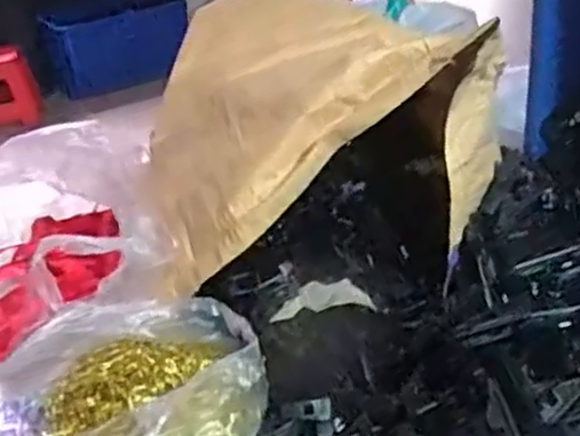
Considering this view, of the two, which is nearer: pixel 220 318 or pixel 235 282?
pixel 220 318

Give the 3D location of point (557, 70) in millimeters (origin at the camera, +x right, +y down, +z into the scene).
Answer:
(284, -157, 809)

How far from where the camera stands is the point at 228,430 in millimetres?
613

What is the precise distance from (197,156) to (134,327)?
196mm

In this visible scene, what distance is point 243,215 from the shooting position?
2.311 feet

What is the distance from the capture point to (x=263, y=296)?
0.743 meters

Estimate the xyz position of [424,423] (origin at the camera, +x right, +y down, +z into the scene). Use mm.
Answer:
(108, 165, 613)

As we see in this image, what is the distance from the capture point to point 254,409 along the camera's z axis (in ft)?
2.077

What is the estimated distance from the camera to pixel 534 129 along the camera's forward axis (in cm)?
80.1

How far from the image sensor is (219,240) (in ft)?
2.360

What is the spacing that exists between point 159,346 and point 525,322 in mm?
307

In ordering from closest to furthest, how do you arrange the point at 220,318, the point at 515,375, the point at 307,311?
the point at 515,375
the point at 220,318
the point at 307,311

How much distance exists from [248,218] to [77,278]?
10.96 inches

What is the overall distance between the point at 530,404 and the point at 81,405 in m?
0.369

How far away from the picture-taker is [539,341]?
1.992ft

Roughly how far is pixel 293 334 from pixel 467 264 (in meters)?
0.174

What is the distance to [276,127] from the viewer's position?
27.77 inches

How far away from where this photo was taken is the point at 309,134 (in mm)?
693

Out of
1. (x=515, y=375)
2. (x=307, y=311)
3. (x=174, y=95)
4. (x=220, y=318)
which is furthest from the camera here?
(x=174, y=95)

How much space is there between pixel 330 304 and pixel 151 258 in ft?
0.569

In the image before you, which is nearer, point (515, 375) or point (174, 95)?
point (515, 375)

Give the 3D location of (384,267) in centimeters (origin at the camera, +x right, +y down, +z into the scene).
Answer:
(9.3, 4.8, 75.3)

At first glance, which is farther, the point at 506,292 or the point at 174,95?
the point at 174,95
